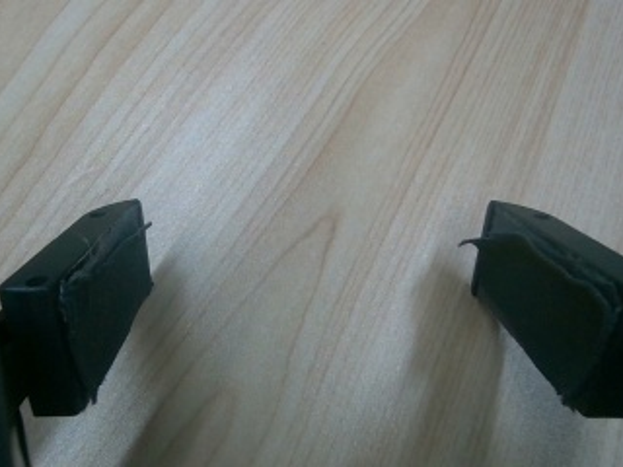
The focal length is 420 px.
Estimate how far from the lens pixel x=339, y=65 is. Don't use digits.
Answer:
Thirteen centimetres
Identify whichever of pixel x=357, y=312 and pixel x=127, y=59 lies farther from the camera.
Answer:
Pixel x=127, y=59
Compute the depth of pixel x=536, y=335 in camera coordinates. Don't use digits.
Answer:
Eight centimetres
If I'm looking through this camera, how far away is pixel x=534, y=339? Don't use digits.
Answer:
Eight centimetres
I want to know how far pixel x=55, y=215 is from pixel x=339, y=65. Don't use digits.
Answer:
Nine centimetres
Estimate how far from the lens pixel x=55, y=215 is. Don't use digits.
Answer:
Eleven centimetres
